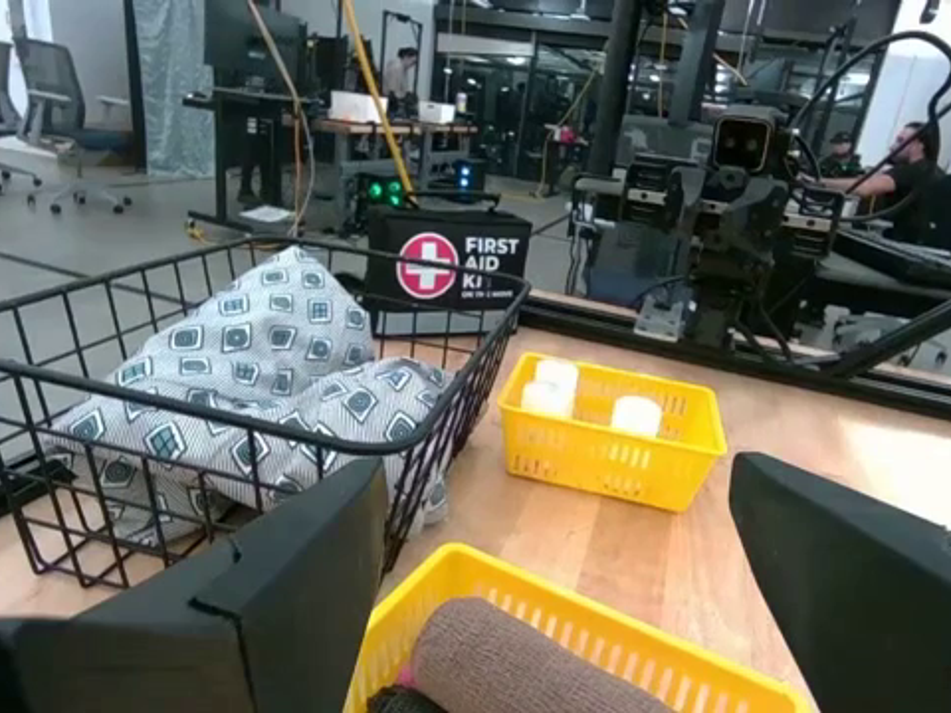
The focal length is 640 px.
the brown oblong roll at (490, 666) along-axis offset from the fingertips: 89 mm
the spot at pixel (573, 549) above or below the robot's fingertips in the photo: below
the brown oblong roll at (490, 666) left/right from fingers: 15 mm to the left
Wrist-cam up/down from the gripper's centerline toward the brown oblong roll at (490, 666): down
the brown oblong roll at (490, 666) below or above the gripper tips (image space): below
